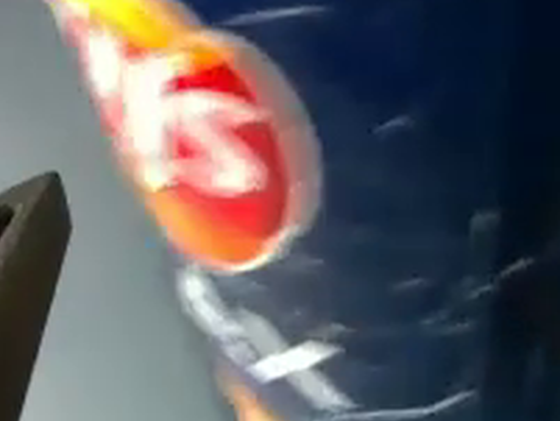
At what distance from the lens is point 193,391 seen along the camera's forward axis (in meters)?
0.247

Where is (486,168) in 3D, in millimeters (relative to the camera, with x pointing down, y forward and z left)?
(-4, 84, -19)

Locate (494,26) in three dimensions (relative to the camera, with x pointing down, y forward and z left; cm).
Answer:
(-1.4, 7.2, -1.7)

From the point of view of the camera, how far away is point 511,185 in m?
0.087

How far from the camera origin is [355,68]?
0.075 metres

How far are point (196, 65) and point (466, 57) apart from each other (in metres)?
0.022

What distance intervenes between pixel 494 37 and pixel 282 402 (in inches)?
2.66

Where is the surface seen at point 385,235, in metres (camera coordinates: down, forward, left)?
(0.003, 0.091, -0.011)

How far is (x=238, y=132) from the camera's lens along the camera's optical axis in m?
0.084

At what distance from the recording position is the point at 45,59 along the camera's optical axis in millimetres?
332

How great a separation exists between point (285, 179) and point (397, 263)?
1.6 cm

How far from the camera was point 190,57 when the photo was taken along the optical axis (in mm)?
78

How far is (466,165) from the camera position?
0.275 ft

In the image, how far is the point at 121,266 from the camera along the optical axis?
274mm

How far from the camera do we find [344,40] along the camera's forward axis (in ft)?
0.237

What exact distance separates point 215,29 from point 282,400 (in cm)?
6.5
